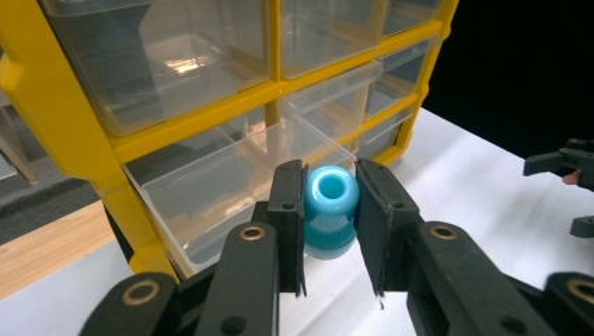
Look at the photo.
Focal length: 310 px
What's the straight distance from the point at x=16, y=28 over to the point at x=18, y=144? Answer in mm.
1601 mm
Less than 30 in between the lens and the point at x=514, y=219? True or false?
true
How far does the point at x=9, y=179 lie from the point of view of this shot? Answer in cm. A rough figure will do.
121 cm
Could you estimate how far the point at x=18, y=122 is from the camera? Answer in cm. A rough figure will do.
144 cm
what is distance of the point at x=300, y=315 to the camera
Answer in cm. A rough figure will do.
31 cm
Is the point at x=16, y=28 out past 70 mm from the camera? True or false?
true
